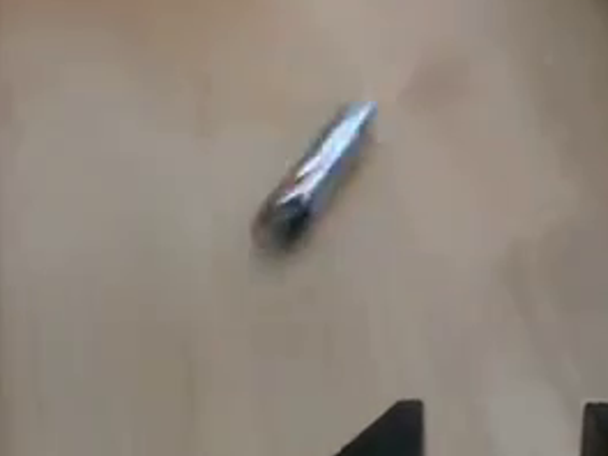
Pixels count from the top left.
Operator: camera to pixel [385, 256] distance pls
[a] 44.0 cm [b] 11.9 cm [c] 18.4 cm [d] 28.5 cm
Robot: c
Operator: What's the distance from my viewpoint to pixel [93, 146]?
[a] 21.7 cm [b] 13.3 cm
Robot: a
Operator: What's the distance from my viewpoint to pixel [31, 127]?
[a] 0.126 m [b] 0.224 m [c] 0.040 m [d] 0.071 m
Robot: b
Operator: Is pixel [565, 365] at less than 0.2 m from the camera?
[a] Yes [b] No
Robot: a
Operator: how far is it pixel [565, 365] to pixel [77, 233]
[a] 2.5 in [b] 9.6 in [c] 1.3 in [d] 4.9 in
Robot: d
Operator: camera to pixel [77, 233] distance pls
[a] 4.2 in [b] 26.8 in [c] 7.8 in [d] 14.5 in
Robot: c
